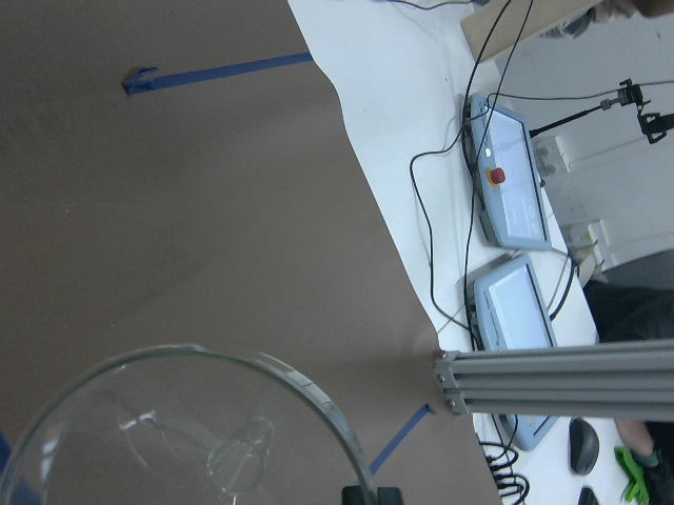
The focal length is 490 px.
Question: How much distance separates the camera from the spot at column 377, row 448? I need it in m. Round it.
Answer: 0.48 m.

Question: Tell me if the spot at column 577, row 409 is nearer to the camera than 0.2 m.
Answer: No.

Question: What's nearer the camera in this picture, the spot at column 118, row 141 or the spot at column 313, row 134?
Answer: The spot at column 118, row 141.

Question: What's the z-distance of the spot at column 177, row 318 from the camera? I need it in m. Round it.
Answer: 0.37 m.

